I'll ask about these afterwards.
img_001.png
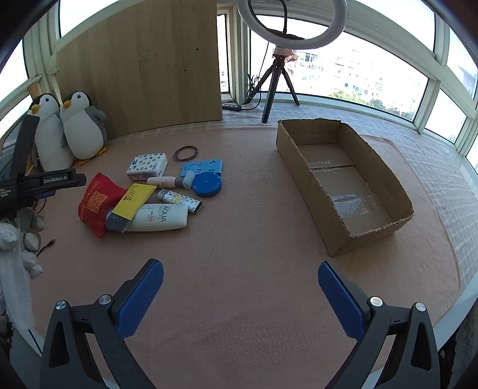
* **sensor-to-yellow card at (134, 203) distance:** 25.9 cm
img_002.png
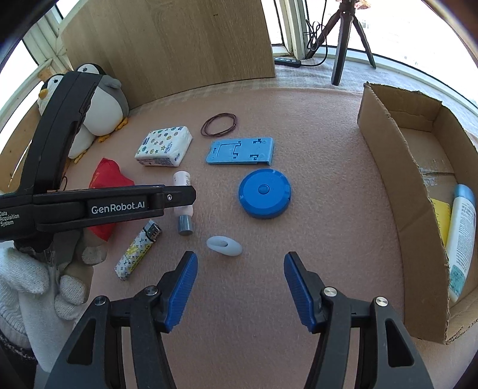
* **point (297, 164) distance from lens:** 18.7 cm
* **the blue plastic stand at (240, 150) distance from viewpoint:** 20.5 cm
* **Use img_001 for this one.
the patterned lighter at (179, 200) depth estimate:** 28.4 cm
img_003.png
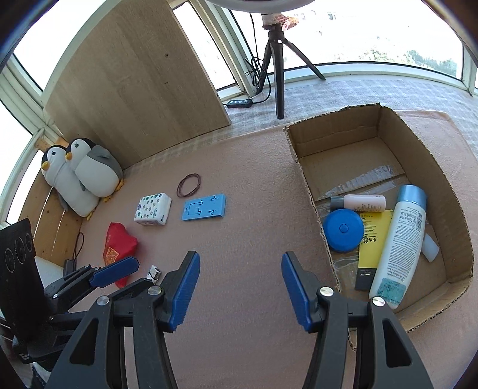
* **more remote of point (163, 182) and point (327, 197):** Point (163, 182)
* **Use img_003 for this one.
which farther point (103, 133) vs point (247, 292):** Point (103, 133)
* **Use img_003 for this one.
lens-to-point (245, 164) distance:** 30.3 cm
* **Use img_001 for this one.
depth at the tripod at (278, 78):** 38.7 cm
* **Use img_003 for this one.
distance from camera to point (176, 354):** 19.6 cm
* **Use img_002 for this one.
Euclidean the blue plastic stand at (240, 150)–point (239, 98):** 13.2 cm
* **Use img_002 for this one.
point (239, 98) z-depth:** 26.8 cm
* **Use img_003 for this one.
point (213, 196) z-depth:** 28.8 cm
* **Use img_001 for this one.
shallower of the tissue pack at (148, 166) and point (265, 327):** Point (265, 327)
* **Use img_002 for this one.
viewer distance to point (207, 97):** 29.6 cm
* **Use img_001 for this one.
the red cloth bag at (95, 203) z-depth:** 24.1 cm
